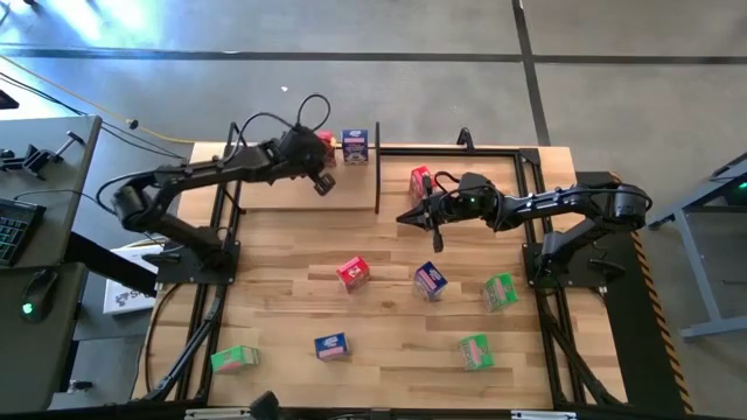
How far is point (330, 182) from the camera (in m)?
0.93
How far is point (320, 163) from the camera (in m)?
0.96
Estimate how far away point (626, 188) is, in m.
0.69
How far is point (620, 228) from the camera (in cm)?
68.9
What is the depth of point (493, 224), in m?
0.85
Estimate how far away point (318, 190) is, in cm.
94.7
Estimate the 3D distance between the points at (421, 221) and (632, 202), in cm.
41.2
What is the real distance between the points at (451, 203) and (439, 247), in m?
0.11
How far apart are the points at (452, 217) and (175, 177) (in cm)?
56.0
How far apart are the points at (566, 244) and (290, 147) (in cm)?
66.8
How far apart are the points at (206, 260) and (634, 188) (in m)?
0.94
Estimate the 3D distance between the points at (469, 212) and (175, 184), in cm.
62.0
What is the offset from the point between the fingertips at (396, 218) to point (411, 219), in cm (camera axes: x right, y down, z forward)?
3.5, 0.2, -1.7
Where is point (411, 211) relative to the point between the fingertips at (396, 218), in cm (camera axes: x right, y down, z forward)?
3.6, -1.7, -1.2
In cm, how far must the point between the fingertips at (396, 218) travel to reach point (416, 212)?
5.0
